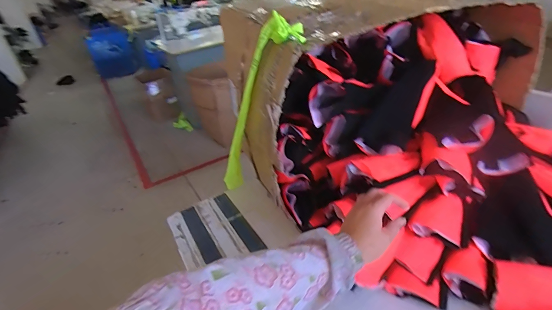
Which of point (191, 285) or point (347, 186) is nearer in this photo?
point (191, 285)

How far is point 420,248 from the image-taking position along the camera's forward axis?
56.9cm

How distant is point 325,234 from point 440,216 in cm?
28.2

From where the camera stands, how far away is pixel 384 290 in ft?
1.87

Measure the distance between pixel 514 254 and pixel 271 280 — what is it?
0.49 m

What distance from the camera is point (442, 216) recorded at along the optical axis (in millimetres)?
569

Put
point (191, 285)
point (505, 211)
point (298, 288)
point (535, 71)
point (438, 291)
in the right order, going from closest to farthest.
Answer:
point (191, 285)
point (298, 288)
point (438, 291)
point (505, 211)
point (535, 71)

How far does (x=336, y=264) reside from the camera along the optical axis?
0.39m

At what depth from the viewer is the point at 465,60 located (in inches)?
27.83

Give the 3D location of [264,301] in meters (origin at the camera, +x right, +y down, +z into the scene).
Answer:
(-0.012, 0.160, 0.344)

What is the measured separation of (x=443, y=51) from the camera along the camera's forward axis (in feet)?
2.38

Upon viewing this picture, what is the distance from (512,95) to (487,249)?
39.7cm

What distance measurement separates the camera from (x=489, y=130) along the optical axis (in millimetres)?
530

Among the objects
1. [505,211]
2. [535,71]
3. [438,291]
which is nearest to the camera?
[438,291]

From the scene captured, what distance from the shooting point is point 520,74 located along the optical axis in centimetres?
70.5

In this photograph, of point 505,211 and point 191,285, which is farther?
point 505,211

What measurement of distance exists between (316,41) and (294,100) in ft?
0.51

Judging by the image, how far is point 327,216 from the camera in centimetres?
61.9

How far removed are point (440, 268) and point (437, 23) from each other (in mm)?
546

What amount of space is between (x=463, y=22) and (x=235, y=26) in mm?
649

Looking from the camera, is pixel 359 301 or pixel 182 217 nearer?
pixel 359 301

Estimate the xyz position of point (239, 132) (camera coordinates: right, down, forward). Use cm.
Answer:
(-8.0, -4.9, 71.3)

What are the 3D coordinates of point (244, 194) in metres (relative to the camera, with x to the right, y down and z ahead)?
(-0.082, 0.105, 0.856)
